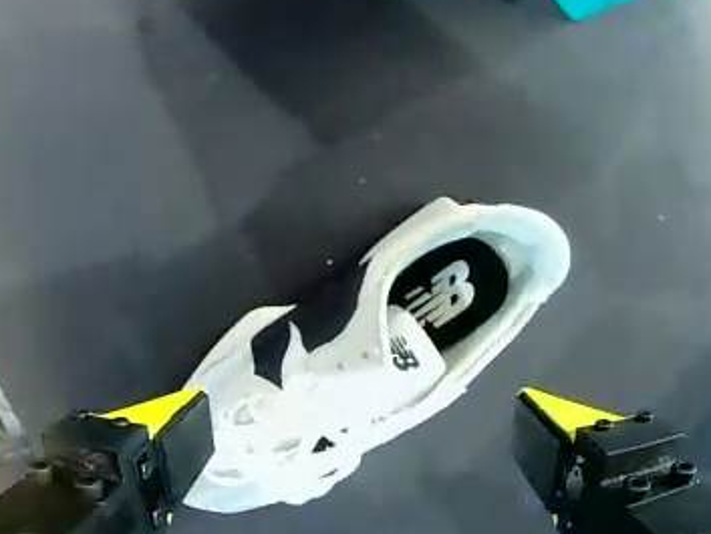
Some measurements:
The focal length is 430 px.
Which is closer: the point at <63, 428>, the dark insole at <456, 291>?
The point at <63, 428> is nearer the lens.
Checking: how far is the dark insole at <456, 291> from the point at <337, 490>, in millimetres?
About 178 millimetres apart.
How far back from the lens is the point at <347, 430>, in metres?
Around 0.202 metres.
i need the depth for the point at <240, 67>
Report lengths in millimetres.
Close to 301 millimetres.
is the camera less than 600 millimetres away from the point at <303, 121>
Yes
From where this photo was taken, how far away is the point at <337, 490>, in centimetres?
Around 29.3 centimetres.
